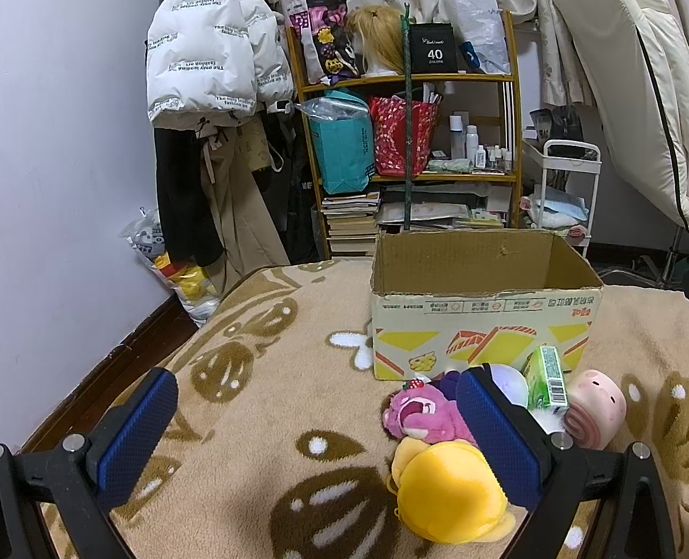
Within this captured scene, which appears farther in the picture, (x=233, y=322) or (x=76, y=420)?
(x=76, y=420)

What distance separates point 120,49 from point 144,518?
1363mm

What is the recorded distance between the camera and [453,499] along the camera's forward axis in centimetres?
18.8

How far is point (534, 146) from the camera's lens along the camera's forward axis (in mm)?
842

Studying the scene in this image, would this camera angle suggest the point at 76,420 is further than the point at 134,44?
No

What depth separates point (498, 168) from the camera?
0.987 meters

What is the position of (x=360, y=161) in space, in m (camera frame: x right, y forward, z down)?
(0.052, 0.989, -0.365)

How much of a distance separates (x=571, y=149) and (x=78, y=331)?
159.6 cm

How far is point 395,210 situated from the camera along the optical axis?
3.642 feet

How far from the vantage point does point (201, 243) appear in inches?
39.57

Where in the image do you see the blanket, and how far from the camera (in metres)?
(242,461), 0.274 metres

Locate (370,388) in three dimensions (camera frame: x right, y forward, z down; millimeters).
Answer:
(28, 337, 115)

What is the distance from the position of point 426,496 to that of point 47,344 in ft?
3.622

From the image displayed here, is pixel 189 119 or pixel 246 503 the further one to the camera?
pixel 189 119

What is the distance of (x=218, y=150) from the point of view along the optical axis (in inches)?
36.21

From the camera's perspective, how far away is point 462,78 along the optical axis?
2.678 feet

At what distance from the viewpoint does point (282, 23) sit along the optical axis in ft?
2.668

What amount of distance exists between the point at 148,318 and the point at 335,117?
99.1 cm
